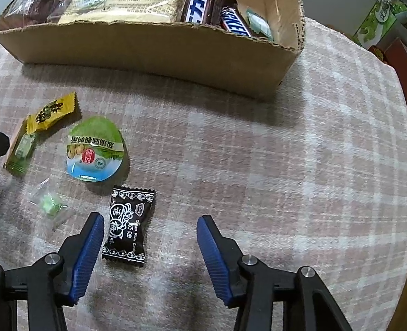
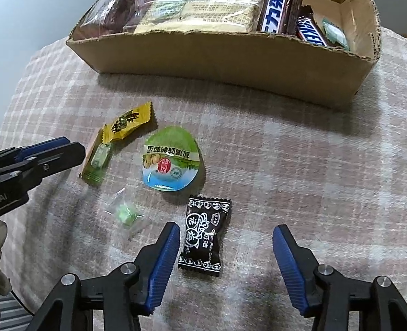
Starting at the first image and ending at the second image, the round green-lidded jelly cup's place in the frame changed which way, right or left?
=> Right
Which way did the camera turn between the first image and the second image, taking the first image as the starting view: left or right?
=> Left
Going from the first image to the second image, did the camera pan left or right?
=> Left
